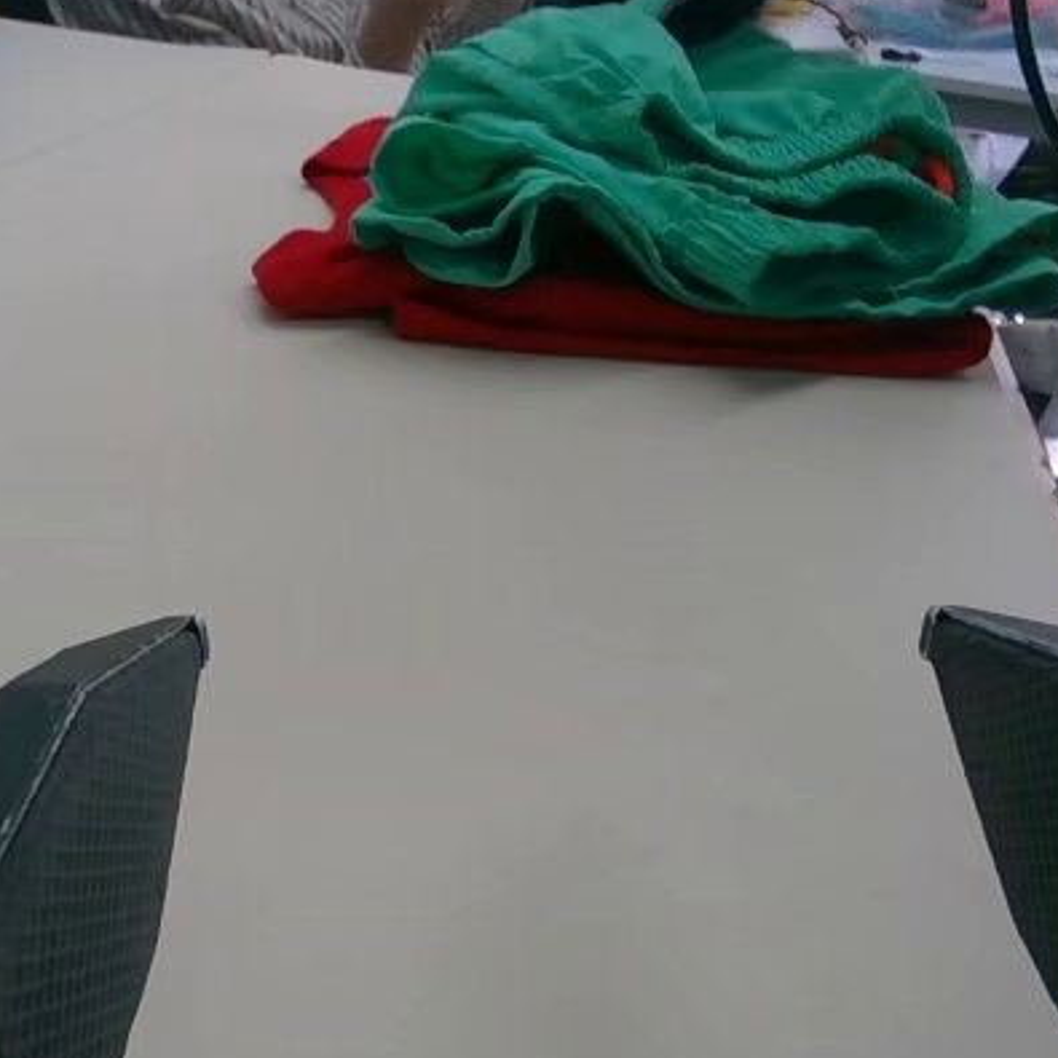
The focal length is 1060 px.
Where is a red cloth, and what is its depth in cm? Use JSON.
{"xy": [317, 274], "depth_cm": 32.9}
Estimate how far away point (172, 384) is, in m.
0.285
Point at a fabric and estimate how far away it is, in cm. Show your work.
Location: (751, 167)
Opposite edges: (397, 122), (981, 186)
Size in the image = sqrt((981 - 397)**2 + (186 - 122)**2) = 587 px
Real size ~ 19.7 cm
Distance = focal length * real size / size in the image = 1060 * 19.7 / 587 = 35.6 cm
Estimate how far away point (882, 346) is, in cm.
33.6
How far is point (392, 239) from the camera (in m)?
0.330
